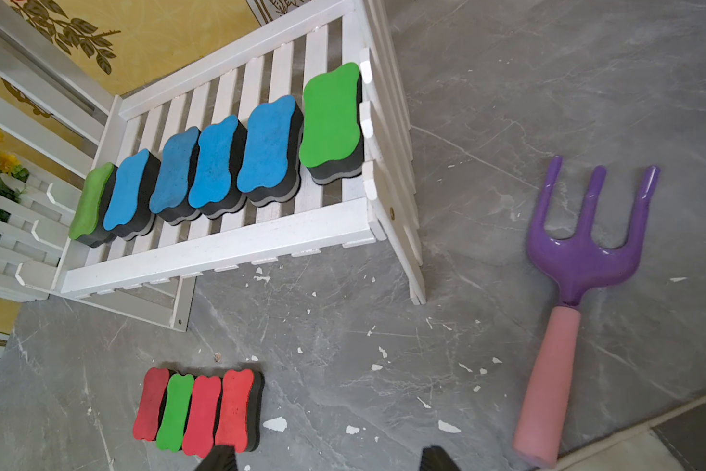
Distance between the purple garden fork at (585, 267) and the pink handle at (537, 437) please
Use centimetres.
roughly 12.5 cm
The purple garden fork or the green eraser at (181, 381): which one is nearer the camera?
the purple garden fork
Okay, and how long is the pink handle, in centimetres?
roughly 10.4 cm
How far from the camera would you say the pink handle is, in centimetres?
roughly 21.2 cm
